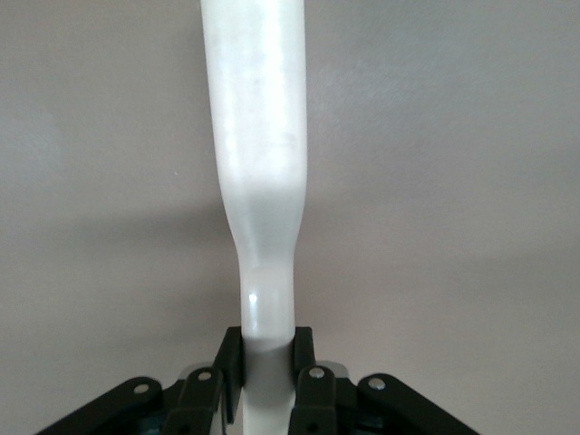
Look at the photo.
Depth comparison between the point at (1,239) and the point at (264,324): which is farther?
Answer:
The point at (1,239)
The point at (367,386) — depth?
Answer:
4.3 inches
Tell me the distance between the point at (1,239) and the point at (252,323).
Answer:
8.5 inches
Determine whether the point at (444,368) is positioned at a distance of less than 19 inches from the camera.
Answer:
Yes
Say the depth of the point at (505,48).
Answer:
8.7 inches
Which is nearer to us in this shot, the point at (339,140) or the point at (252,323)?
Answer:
The point at (252,323)
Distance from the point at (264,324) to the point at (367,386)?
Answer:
2.4 inches
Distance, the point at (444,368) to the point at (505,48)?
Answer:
9.0 inches
